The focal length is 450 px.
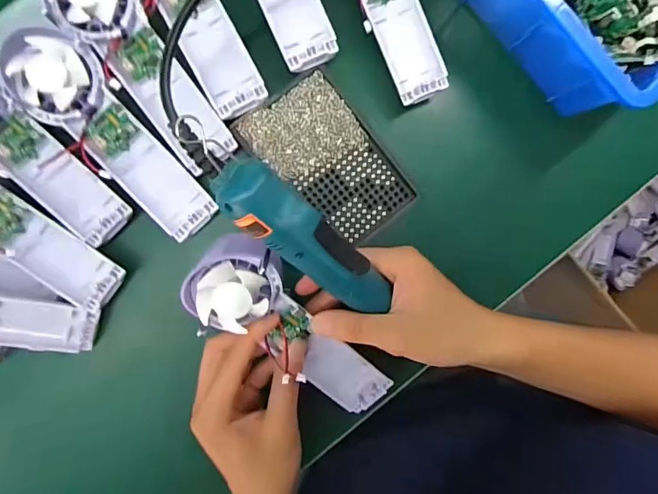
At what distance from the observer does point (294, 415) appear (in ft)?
1.03

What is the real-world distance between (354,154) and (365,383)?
0.18 m

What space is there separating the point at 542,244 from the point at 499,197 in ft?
0.19

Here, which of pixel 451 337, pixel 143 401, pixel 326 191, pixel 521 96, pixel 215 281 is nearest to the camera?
pixel 215 281

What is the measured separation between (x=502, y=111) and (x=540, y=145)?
0.152ft

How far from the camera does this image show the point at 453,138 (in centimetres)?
42.9

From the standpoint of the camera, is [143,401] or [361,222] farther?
[143,401]

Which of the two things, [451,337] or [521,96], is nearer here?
[451,337]

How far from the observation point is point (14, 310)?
33.0cm

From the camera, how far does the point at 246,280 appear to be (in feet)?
0.95

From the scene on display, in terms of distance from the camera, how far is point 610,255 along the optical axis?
100.8 cm

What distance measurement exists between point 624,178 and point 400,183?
8.32 inches

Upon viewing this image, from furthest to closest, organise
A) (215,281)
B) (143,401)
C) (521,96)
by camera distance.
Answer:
(143,401) → (521,96) → (215,281)

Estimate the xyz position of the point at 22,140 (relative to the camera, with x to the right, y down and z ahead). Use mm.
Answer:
(-222, -77, 323)

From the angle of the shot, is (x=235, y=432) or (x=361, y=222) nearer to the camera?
(x=235, y=432)

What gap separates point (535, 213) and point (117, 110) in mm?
365

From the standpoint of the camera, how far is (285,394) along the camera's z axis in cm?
31.3

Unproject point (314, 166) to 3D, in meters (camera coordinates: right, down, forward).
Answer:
(-0.012, -0.065, 0.359)

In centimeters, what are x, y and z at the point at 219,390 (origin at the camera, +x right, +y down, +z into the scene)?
(-7.3, 9.5, 29.7)

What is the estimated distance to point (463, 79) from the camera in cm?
41.5

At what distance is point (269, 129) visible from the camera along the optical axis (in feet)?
1.15

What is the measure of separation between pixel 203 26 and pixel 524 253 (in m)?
0.34

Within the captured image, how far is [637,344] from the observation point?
0.32 meters
